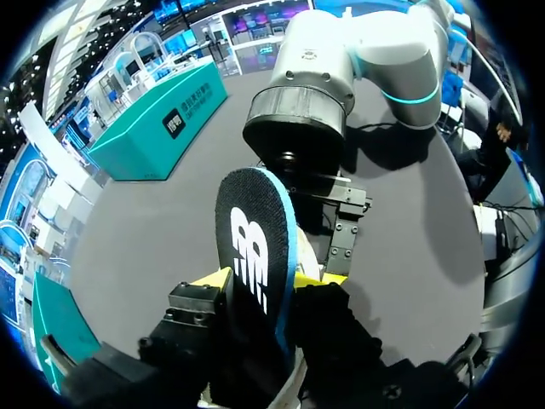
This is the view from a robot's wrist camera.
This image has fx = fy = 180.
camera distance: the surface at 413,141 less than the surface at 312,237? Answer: nope
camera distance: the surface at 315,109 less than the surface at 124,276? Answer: yep
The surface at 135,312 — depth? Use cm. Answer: roughly 19.4cm
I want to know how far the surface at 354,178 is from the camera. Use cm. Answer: roughly 24.2cm
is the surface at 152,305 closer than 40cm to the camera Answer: yep
